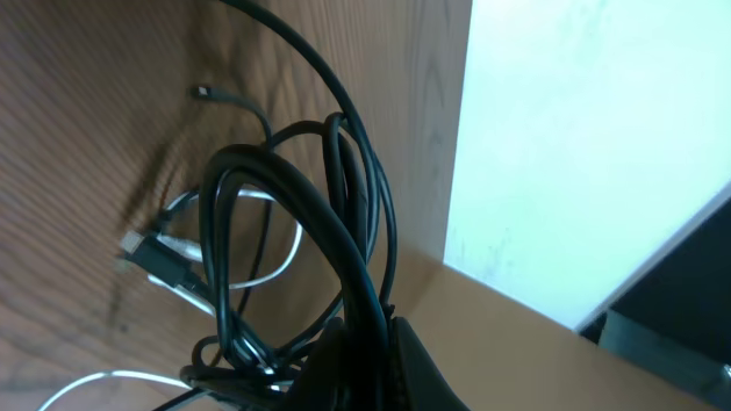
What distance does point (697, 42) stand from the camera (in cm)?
37.6

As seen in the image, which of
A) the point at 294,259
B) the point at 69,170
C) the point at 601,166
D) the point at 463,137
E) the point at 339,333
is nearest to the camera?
the point at 339,333

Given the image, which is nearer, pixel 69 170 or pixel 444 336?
pixel 69 170

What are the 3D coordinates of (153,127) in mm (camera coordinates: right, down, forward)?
(-111, -41, 198)

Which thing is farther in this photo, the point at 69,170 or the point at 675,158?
the point at 675,158

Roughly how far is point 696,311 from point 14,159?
943 mm

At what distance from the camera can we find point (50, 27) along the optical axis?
0.147 metres

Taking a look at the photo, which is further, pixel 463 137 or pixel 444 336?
pixel 444 336

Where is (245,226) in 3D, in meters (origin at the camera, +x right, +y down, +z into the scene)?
(-0.093, 0.017, 0.295)

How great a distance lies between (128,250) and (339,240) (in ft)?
0.619

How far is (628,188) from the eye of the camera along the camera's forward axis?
54.6 centimetres

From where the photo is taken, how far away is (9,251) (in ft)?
0.553

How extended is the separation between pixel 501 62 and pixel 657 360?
2.537 ft

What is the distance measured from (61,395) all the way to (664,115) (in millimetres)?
623

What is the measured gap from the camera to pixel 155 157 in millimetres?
206

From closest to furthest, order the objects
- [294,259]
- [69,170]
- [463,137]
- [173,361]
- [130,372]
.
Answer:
[69,170]
[130,372]
[173,361]
[294,259]
[463,137]

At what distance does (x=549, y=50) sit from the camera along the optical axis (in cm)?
46.7

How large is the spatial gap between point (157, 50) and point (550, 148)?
0.548 m

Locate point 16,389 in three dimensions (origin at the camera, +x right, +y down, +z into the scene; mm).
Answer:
(-183, 97, 199)

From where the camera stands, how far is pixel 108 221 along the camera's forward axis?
0.200m

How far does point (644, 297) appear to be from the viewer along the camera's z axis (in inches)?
28.81

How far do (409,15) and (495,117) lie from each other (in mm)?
286

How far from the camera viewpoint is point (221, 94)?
0.734ft
